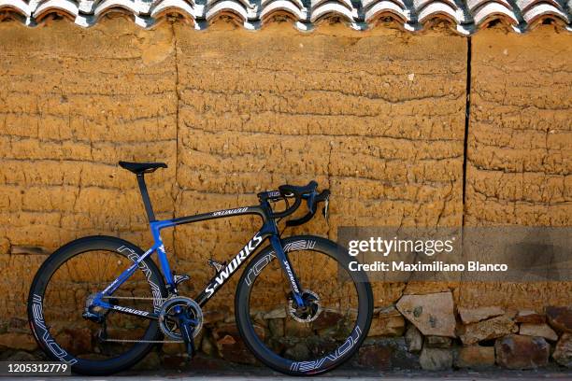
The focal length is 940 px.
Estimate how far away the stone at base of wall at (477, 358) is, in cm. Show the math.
Opposite edges: (455, 357), (494, 356)
Actual span ≈ 25.4 cm
Span in the image = √((494 − 455)² + (357 − 356)²) = 39 px
Distance = focal length × actual span ÷ span in the image = 940 × 25.4 ÷ 39 = 612.2 cm
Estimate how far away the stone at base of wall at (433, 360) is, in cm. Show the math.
Opposite edges: (418, 358), (453, 360)
Actual span ≈ 22.1 cm
Span in the image = √((453 − 418)² + (360 − 358)²) = 35 px
Distance = focal length × actual span ÷ span in the image = 940 × 22.1 ÷ 35 = 593.5 cm
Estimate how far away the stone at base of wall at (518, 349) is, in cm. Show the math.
Opposite edges: (494, 350), (550, 350)
Actual span ≈ 35.1 cm
Span in the image = 550 − 494 = 56 px
Distance = focal length × actual span ÷ span in the image = 940 × 35.1 ÷ 56 = 589.2 cm
